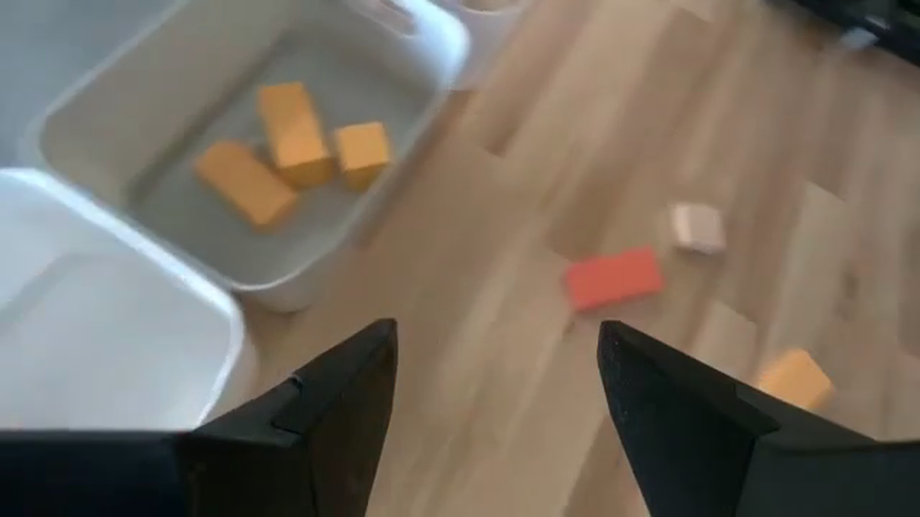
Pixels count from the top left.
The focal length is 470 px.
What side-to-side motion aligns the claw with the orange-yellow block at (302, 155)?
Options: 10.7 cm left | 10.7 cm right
10.7 cm left
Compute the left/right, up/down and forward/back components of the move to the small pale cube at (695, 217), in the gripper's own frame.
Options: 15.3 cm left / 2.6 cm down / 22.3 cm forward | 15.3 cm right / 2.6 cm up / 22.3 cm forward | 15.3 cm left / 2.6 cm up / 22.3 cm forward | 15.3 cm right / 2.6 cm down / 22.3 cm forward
15.3 cm right / 2.6 cm down / 22.3 cm forward
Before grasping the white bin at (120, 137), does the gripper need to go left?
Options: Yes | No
Yes
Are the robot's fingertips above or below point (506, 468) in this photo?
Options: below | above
above
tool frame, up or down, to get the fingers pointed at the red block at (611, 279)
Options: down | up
down
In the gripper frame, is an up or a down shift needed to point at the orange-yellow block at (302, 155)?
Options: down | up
up
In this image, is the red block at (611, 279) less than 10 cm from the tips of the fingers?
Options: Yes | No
No
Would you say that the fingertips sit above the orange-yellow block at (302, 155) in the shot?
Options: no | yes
no
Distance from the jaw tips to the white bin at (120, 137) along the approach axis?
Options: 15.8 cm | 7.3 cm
15.8 cm
